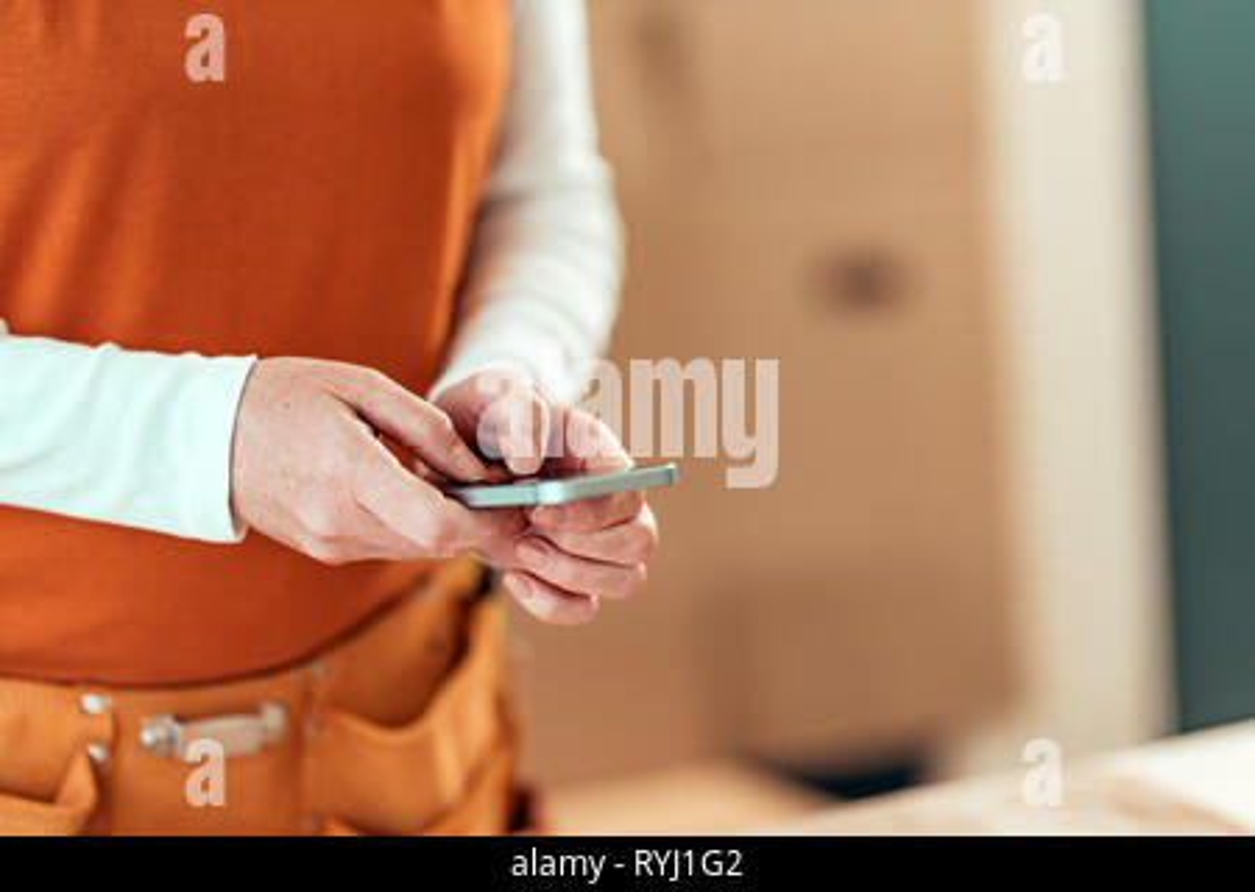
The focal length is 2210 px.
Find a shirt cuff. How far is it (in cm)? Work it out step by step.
Position in the image: (213, 447)
Opposite edges: (207, 539), (218, 358)
Size in pixels = √((218 - 207)² + (539 - 358)²) = 181 px
Physical size ≈ 8.8 cm
Depth = focal length · physical size / size in pixels = 2210 · 8.8 / 181 = 107.4 cm
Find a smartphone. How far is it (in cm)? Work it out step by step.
Position in the image: (564, 489)
Opposite edges: (450, 497), (679, 475)
Size in pixels = √((679 - 450)² + (497 - 475)²) = 230 px
Physical size ≈ 11.0 cm
Depth = focal length · physical size / size in pixels = 2210 · 11.0 / 230 = 105.7 cm
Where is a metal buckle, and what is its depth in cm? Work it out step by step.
Position in the image: (216, 731)
Opposite edges: (140, 740), (285, 726)
Size in pixels = √((285 - 140)² + (740 - 726)²) = 146 px
Physical size ≈ 8.2 cm
Depth = focal length · physical size / size in pixels = 2210 · 8.2 / 146 = 124.1 cm
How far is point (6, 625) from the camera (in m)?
1.208
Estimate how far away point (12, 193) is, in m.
1.135
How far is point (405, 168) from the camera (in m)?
1.242
